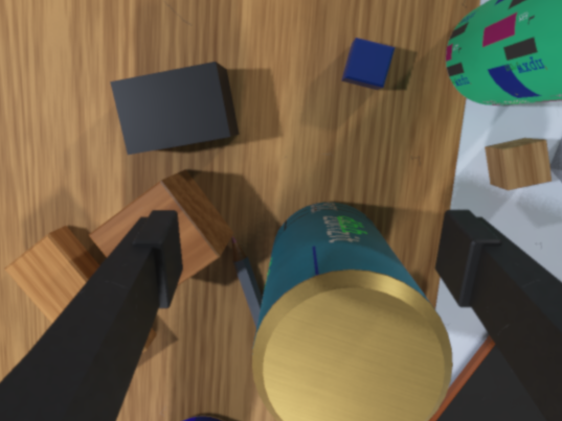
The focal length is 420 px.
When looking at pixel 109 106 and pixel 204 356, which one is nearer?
pixel 109 106

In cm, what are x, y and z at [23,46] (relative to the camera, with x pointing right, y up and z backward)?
(-14.7, 9.4, -23.8)

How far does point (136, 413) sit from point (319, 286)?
21.7 centimetres

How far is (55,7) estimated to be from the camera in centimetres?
23.3

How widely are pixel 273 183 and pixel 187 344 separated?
0.118 m

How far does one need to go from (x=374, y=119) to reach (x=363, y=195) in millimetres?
44

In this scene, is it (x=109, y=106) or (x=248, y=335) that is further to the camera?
(x=248, y=335)

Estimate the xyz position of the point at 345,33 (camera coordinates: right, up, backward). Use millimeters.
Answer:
(36, 97, -230)

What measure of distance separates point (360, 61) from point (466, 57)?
5.0cm

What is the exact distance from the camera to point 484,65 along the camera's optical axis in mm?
185

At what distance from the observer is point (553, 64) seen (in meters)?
0.140

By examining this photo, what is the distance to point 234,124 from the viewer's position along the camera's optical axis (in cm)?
23.3

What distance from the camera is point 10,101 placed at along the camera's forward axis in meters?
0.245

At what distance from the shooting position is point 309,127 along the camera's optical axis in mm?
242

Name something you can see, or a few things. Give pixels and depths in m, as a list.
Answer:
- block (193, 216): 0.212 m
- pencil (247, 280): 0.254 m
- cube (367, 64): 0.214 m
- can (346, 335): 0.136 m

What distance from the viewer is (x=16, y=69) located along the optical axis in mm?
241

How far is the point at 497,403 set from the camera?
0.265 metres
